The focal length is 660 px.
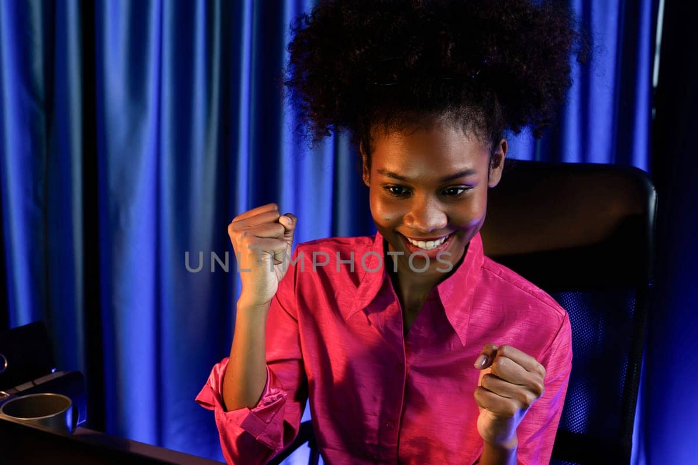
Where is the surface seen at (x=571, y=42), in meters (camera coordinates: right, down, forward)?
(0.34, -0.29, 1.04)

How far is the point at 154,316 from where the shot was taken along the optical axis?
1.75m

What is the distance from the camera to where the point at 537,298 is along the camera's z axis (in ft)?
3.57

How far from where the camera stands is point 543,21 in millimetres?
980

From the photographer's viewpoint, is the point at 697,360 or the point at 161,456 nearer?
the point at 161,456

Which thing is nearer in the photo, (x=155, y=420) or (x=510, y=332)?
(x=510, y=332)

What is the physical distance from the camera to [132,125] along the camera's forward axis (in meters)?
1.67

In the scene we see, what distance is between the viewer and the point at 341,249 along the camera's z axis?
118 centimetres

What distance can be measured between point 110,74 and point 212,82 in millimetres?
267

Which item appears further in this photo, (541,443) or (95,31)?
(95,31)

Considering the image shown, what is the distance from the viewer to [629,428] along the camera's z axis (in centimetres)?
113

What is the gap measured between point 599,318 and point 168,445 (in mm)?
1255

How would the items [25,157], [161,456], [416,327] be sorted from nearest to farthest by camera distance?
[161,456], [416,327], [25,157]

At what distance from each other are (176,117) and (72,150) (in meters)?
0.28

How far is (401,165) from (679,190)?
1.38 m

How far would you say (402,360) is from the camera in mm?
1060

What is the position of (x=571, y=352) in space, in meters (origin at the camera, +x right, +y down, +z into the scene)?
(0.36, 0.19, 1.08)

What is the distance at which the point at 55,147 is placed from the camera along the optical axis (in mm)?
1657

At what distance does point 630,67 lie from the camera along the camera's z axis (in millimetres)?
2019

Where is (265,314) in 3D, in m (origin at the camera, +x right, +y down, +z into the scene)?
(-0.13, 0.13, 1.00)

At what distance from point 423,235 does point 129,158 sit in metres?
1.01

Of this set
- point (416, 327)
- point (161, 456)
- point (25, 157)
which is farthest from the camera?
point (25, 157)

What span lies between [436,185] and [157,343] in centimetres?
117
